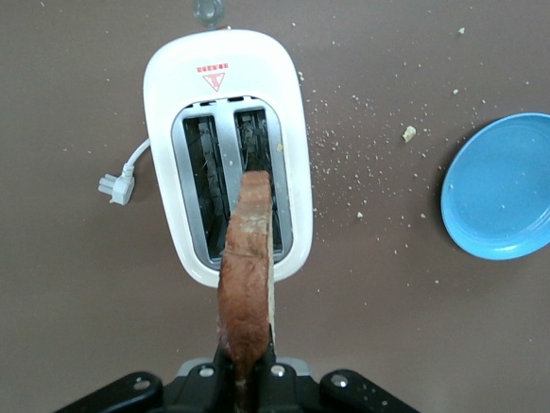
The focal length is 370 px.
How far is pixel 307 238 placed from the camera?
33.1 centimetres

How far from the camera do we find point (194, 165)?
12.08 inches

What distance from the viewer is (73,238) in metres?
0.48

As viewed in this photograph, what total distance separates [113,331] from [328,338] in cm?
31.7

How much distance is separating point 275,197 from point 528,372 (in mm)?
576

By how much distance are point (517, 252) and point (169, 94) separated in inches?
19.60

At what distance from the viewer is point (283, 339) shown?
1.809 ft

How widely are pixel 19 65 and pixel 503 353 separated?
2.588 feet

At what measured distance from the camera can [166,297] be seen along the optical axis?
0.52 m

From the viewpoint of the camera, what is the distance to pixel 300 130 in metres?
0.30

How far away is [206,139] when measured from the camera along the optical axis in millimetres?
307

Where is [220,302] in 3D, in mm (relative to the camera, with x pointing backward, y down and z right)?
(-129, 34, -19)

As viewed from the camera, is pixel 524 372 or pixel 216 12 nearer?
pixel 216 12

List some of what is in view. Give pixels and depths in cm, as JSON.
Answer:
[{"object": "loose plug", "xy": [116, 187], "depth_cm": 43.9}]

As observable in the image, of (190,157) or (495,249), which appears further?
(495,249)

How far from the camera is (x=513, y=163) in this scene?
1.575ft

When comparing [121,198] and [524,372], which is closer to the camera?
[121,198]

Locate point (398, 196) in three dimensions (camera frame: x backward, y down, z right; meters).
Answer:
(-0.491, -0.014, 0.165)
